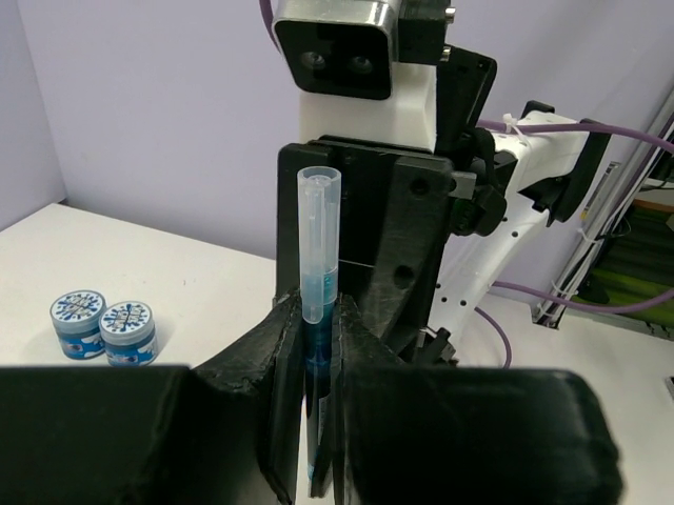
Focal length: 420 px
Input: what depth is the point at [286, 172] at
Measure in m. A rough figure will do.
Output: 0.16
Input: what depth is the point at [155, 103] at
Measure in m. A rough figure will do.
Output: 0.72
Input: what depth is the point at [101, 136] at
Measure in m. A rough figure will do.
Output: 0.78
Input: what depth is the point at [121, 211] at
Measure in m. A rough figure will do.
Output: 0.87
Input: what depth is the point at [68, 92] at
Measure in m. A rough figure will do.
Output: 0.74
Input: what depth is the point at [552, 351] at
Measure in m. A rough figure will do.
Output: 0.70
